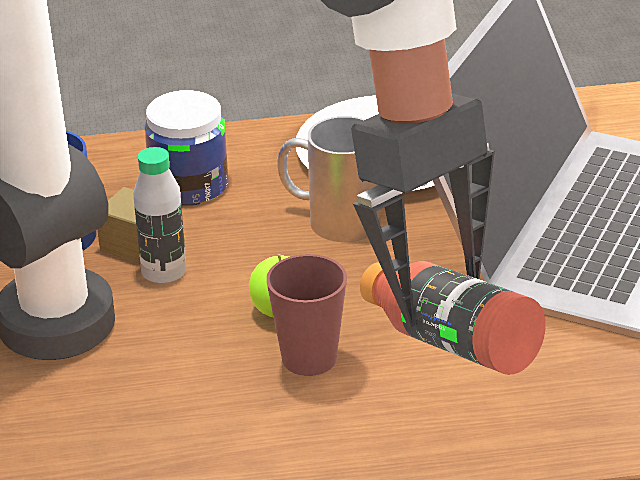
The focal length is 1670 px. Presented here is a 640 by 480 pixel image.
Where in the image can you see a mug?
(329, 179)

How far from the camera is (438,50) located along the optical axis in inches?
41.83

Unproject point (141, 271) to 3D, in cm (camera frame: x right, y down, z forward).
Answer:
(-18.1, 3.2, 169.9)

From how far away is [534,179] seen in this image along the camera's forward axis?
5.745ft

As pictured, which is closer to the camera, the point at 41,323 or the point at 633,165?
the point at 41,323

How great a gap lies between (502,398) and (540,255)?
0.21m

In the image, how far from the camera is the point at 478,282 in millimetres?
1124

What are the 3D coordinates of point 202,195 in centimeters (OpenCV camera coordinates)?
(-12.6, -4.8, 178.9)

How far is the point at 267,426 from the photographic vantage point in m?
1.51

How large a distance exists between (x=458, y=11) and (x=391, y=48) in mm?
2840

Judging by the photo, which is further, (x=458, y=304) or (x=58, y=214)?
(x=58, y=214)

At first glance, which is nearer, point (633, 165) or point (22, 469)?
point (22, 469)

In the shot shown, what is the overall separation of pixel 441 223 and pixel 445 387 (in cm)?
26.6

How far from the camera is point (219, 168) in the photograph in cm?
178.8

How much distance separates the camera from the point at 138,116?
3.49 meters

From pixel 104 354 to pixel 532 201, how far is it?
0.47m

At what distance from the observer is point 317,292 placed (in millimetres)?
1573

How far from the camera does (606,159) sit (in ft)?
6.01

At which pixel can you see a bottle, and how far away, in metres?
(159, 218), 1.641 metres
